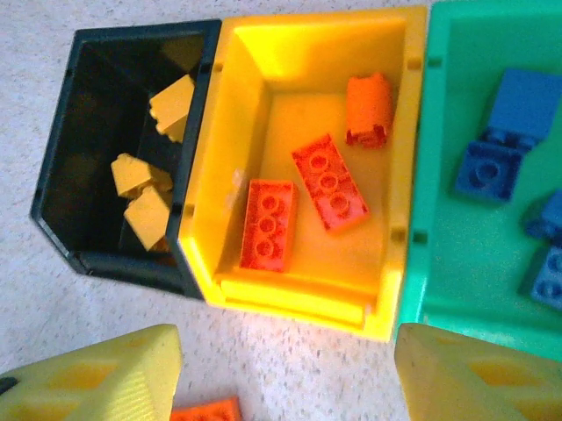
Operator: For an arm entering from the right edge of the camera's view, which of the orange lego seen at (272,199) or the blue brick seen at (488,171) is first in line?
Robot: The blue brick.
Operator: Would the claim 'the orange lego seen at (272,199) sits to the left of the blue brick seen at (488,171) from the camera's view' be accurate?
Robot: Yes.
